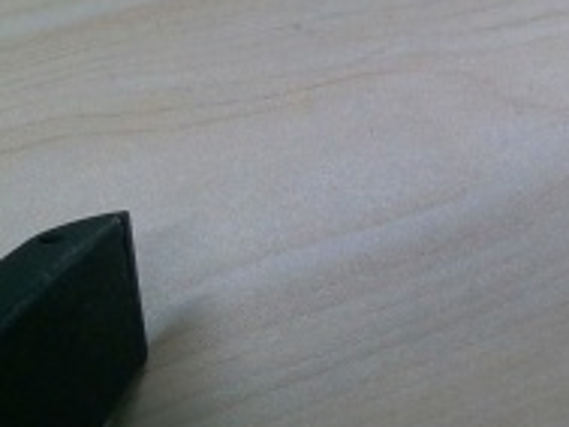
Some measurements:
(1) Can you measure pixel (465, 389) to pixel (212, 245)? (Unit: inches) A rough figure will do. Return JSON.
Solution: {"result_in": 2}
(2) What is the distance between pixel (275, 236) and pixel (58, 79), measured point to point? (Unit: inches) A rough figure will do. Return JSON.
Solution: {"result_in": 2}
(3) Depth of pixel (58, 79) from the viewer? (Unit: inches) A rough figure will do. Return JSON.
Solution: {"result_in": 5}
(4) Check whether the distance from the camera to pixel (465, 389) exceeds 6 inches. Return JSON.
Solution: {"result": false}
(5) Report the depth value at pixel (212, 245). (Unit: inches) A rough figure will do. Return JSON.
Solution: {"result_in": 4}
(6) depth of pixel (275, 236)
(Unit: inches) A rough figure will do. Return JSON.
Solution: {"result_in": 4}
